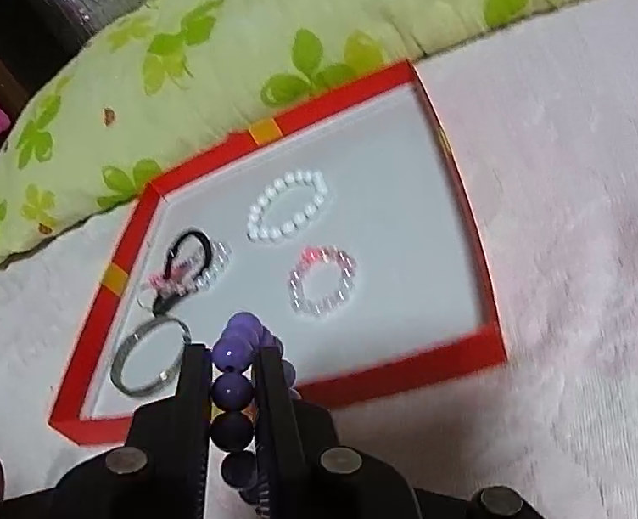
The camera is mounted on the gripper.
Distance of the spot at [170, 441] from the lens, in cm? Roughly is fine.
8 centimeters
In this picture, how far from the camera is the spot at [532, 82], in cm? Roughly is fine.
35 centimeters
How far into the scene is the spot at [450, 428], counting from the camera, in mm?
213 millimeters
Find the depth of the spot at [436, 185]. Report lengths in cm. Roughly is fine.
32 centimeters
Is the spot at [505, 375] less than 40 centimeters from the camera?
yes
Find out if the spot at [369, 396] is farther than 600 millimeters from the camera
no
